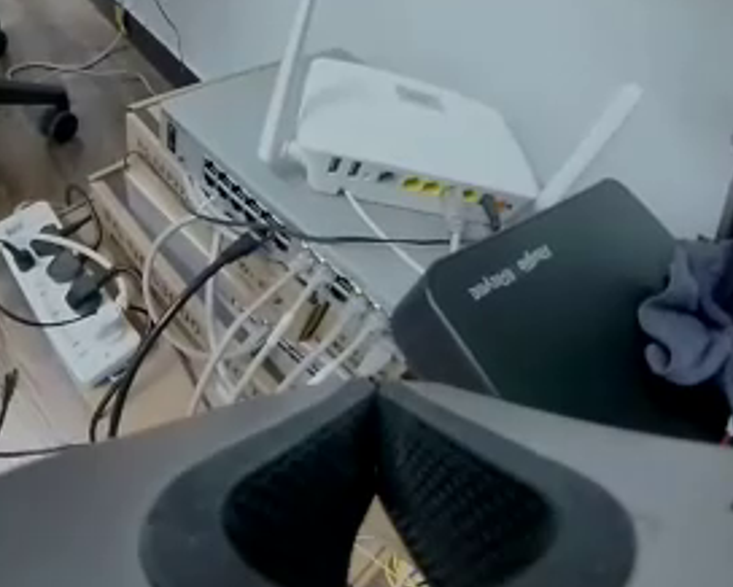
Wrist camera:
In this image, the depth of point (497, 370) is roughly 0.172 metres.
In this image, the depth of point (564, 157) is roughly 0.369 metres.
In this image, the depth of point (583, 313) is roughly 0.206 metres.
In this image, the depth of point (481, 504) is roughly 0.080 metres.
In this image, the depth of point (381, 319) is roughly 0.239 metres.
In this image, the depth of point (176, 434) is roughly 0.085 metres.
